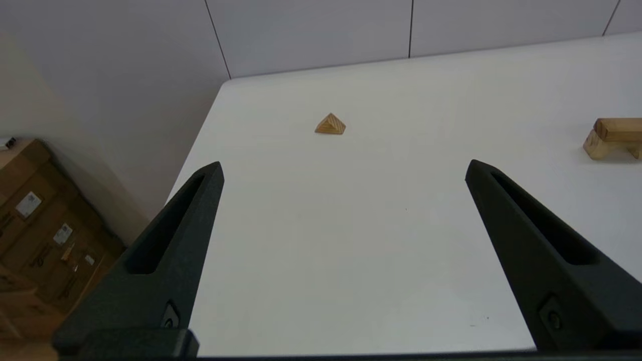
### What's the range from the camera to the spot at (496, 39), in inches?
26.7 inches

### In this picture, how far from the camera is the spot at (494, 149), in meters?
0.453 meters

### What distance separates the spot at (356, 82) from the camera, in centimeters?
64.6 centimeters

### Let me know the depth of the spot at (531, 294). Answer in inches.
3.4 inches

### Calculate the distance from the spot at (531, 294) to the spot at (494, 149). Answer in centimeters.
41.7 centimeters

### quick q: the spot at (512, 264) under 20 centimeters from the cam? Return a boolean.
True

